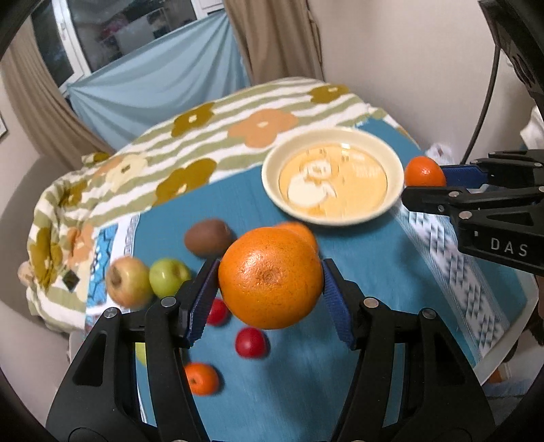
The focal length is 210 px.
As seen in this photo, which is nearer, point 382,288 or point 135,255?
point 382,288

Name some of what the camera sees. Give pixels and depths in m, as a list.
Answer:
- small mandarin [201,378]: 0.143 m

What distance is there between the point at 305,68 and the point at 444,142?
3.544 feet

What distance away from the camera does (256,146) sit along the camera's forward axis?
0.733 m

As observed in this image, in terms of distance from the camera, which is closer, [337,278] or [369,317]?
[369,317]

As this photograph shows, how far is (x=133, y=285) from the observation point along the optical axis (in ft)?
0.645

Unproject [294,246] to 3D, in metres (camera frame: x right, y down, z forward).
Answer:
(0.012, 0.019, 0.101)

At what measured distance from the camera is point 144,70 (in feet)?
3.302

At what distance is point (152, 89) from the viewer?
113.0 centimetres

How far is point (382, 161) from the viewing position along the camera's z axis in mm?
285

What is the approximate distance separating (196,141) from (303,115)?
0.475 meters

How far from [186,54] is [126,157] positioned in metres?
0.805

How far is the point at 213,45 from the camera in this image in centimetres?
107.5

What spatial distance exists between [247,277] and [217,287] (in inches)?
0.90

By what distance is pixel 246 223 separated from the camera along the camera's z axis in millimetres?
286

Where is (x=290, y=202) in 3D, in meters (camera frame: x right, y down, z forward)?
(0.026, -0.008, 0.283)

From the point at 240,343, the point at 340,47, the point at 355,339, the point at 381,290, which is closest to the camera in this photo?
the point at 355,339

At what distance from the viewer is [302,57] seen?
1.185 metres
